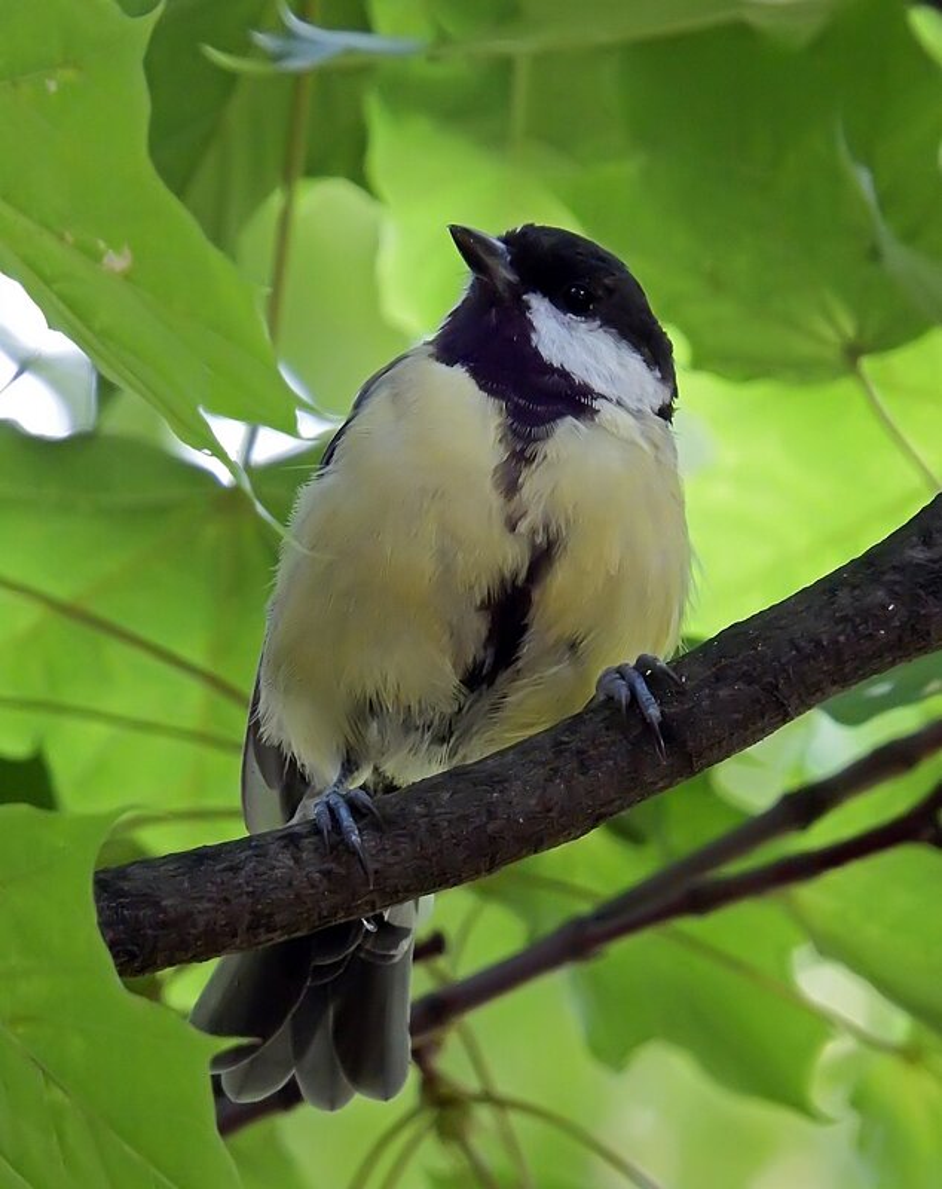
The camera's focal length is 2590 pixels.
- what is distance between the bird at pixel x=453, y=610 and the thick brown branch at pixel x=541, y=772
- They're about 69 millimetres apart.
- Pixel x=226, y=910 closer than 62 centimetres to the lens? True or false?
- True.
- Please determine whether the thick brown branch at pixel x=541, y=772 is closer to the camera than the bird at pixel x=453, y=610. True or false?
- True.
